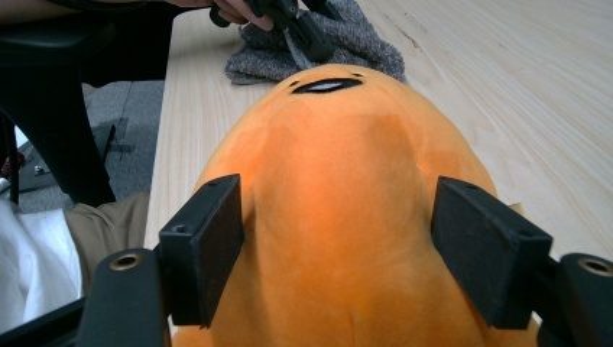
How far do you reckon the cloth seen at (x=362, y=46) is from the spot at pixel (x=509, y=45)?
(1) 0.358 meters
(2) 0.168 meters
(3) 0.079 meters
2
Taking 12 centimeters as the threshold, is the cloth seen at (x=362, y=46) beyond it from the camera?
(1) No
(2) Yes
2
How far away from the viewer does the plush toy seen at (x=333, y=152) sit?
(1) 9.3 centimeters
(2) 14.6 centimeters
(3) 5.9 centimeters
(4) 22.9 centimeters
1
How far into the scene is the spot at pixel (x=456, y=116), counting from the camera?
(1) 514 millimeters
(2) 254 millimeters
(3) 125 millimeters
2
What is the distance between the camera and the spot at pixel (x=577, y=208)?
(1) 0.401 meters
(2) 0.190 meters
2
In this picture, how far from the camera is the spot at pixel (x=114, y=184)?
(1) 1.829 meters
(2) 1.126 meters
2
